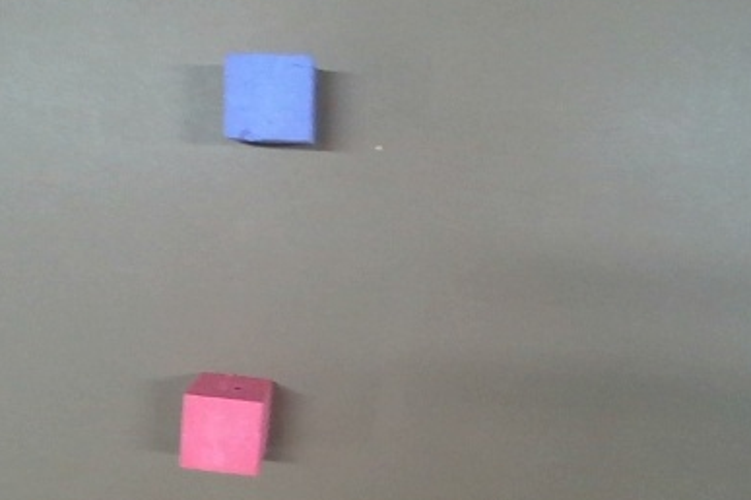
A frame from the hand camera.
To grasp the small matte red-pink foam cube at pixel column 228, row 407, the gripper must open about 6.4 cm.
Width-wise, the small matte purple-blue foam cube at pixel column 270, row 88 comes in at 6.2 cm.
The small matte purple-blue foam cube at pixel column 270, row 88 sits 52.3 cm from the camera.
